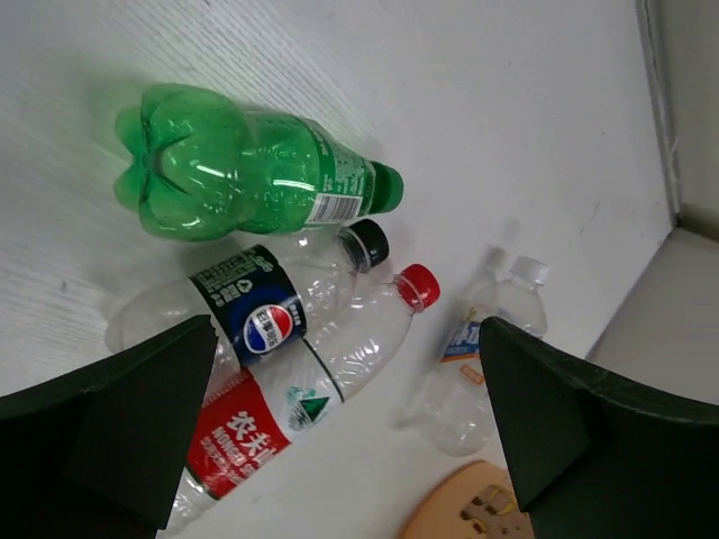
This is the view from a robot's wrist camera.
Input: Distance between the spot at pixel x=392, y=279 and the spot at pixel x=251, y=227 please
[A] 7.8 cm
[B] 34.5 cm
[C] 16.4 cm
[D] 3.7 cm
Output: [C]
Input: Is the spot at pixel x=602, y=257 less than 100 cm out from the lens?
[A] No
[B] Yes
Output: [B]
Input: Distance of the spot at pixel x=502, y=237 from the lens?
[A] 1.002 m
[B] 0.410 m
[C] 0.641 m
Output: [B]
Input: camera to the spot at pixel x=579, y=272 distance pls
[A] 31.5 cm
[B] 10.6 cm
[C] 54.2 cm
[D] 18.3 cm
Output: [C]
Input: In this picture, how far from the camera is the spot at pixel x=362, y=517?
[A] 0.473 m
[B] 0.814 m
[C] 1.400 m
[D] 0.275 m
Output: [A]
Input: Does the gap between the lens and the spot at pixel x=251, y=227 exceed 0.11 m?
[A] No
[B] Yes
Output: [B]
